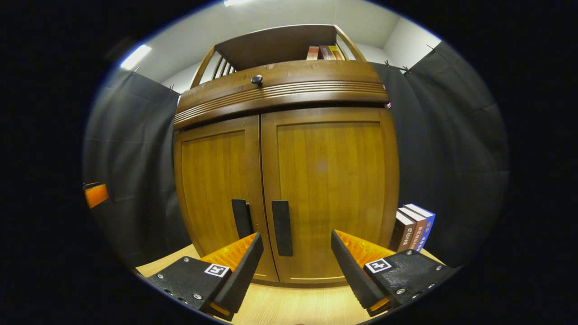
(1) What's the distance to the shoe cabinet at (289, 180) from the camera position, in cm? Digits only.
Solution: 28.7
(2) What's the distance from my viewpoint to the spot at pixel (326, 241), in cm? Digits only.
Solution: 27.5
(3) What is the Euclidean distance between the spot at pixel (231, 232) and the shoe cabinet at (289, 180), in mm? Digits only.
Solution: 216
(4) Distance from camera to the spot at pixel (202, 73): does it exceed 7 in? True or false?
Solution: True
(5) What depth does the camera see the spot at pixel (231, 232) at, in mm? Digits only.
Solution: 308
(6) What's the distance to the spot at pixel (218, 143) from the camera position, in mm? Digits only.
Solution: 310
